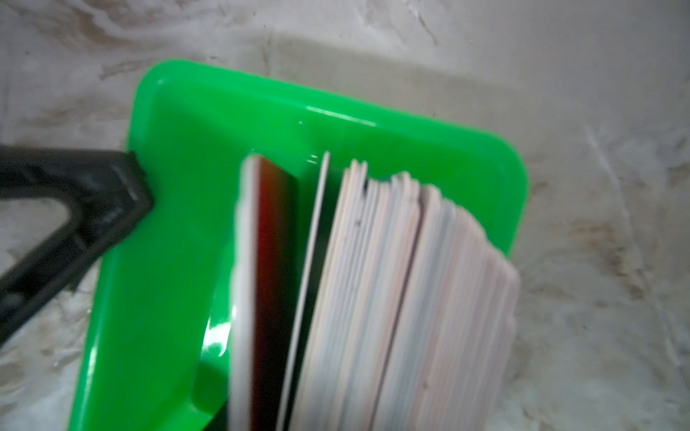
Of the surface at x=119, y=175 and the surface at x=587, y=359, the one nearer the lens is the surface at x=119, y=175.
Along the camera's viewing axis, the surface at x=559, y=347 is 9.3 centimetres out.
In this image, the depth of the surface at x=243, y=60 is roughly 10.0 centimetres.
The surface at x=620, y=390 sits 9.1 centimetres from the camera.
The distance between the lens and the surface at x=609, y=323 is 9.1 centimetres.
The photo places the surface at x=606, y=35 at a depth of 8.8 centimetres.
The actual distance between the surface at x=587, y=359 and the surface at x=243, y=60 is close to 17.5 centimetres.
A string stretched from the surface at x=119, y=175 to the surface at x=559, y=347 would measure 15.4 centimetres.
